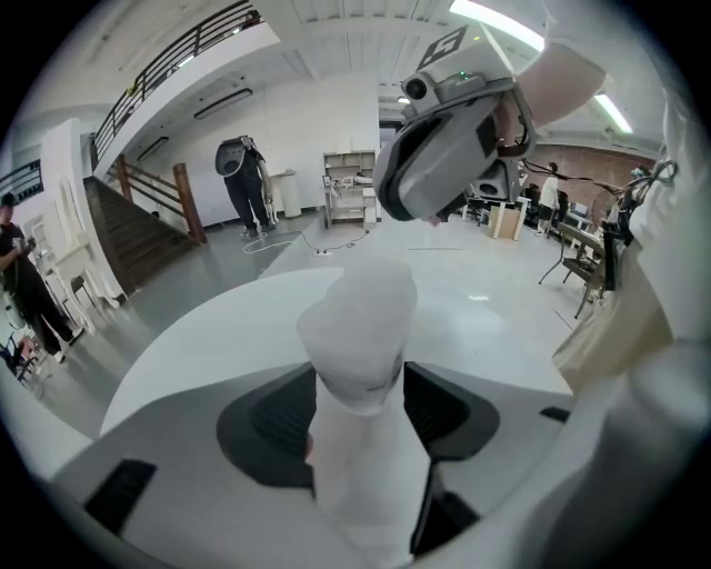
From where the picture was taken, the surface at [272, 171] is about 258.7cm away.
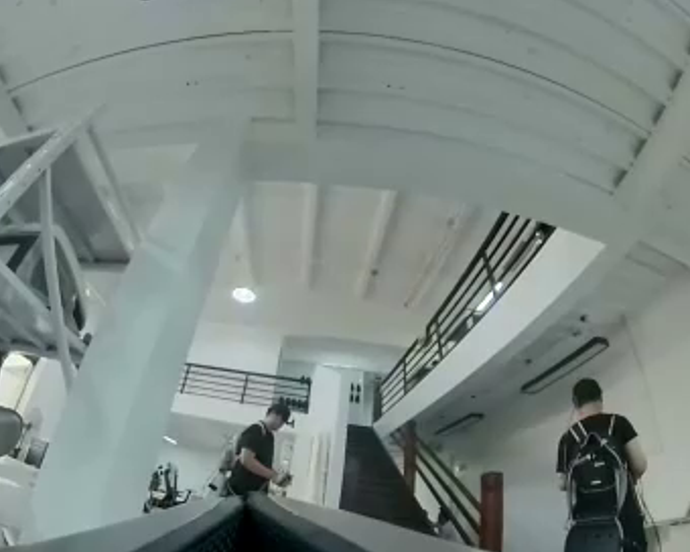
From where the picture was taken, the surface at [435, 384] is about 374.3cm away.
